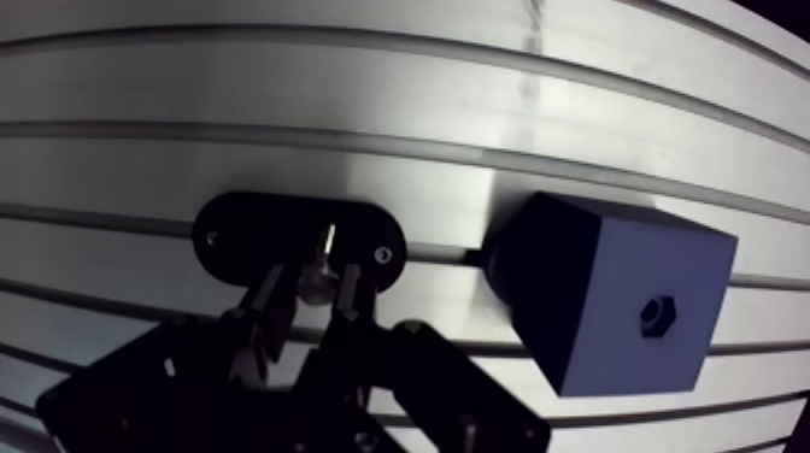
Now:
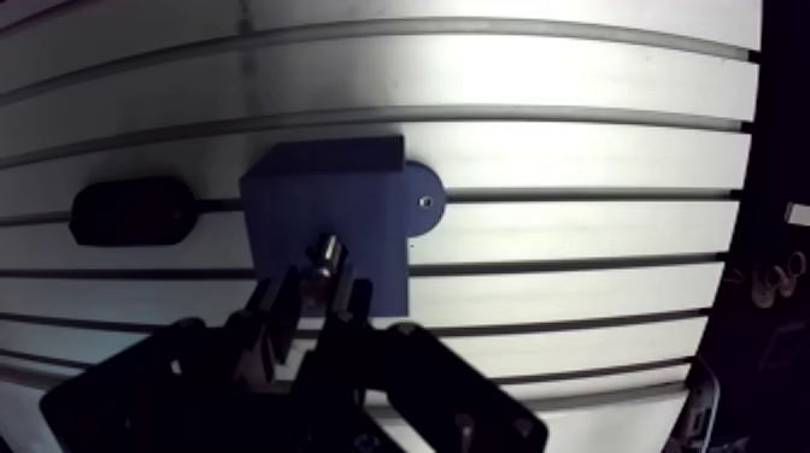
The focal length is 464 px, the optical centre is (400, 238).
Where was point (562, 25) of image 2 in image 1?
[765, 129]
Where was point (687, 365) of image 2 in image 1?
[781, 446]
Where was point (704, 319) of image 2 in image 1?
[802, 401]
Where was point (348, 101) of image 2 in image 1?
[619, 161]
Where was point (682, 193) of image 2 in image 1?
[809, 285]
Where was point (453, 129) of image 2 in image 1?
[692, 209]
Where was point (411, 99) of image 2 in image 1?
[669, 172]
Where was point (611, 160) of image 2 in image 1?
[780, 253]
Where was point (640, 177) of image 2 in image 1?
[793, 269]
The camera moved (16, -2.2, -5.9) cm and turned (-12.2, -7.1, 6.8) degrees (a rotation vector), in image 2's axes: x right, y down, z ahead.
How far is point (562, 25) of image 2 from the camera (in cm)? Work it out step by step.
In image 1: (765, 129)
Lens distortion: too large to triangulate
Estimated depth ~ 23.3 cm
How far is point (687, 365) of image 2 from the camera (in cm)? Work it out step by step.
In image 1: (781, 446)
Lens distortion: too large to triangulate
Estimated depth ~ 33.2 cm
